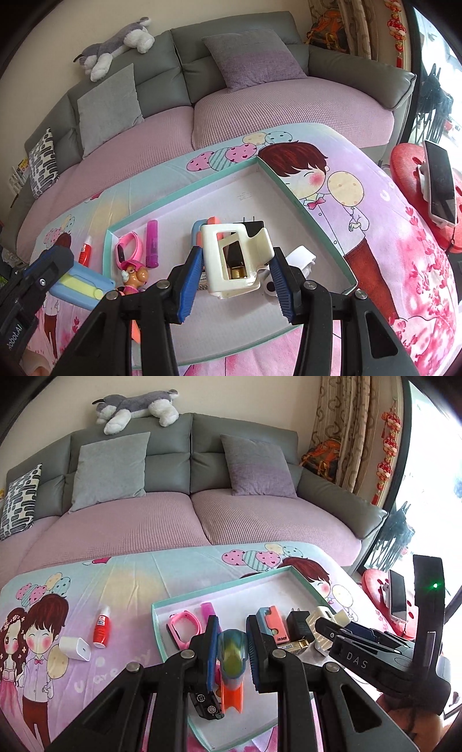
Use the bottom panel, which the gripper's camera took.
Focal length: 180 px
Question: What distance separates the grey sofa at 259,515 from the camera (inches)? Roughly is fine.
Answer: I'd estimate 25 in.

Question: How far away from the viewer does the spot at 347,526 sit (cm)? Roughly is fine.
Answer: About 78 cm.

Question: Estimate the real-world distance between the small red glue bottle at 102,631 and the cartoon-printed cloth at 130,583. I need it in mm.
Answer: I get 117 mm.

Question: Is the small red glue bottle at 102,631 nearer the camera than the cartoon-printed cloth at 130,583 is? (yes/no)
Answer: yes

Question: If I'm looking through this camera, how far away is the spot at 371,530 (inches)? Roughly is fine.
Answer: The spot at 371,530 sits about 28 in away.

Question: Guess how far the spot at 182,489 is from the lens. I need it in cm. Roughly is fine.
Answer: Depth: 86 cm.

